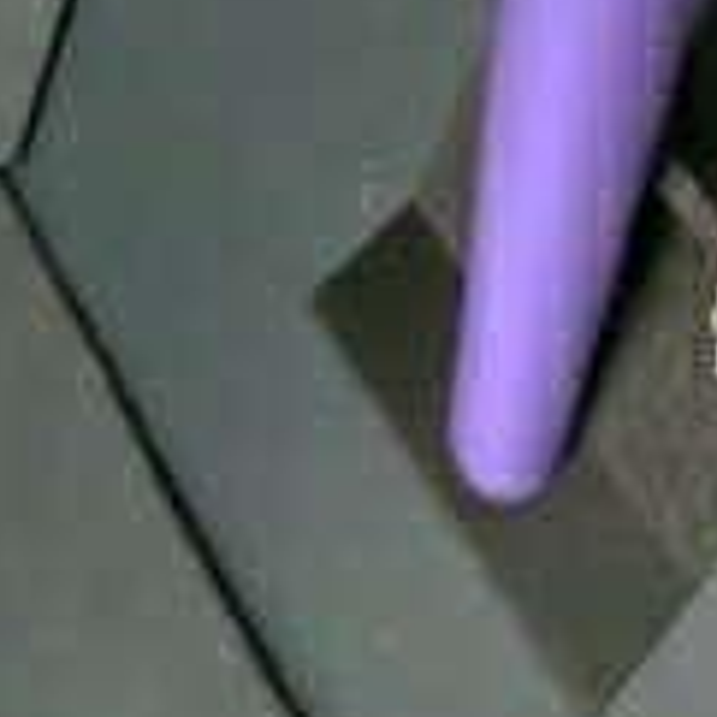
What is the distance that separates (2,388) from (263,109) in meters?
0.153

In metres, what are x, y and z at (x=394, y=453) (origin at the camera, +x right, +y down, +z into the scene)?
(0.013, 0.023, 0.315)

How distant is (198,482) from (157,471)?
20 mm

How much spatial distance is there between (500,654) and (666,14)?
198 millimetres

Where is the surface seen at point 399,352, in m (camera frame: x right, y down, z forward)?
(0.013, -0.002, 0.270)

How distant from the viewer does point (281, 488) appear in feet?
1.155

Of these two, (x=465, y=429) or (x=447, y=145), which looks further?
(x=447, y=145)

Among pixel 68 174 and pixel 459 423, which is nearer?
pixel 459 423

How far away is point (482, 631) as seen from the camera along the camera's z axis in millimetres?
301

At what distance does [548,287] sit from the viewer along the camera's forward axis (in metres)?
0.180

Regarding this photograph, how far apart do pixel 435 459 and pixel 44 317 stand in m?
0.220

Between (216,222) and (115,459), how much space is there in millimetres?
87

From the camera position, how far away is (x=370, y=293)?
0.907 ft

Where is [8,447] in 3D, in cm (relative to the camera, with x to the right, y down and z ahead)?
(-13.9, 2.6, 39.8)

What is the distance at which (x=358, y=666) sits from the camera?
33.9cm

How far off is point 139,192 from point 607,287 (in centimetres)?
24.3

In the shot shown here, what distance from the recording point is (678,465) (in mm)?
241

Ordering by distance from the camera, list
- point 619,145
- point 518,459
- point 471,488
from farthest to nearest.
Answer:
point 471,488
point 518,459
point 619,145

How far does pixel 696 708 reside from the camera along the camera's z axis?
25.6 cm

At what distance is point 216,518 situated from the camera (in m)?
0.379

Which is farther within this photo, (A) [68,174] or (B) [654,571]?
(A) [68,174]

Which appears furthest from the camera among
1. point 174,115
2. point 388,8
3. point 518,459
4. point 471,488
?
point 174,115

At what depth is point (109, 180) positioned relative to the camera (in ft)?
1.294
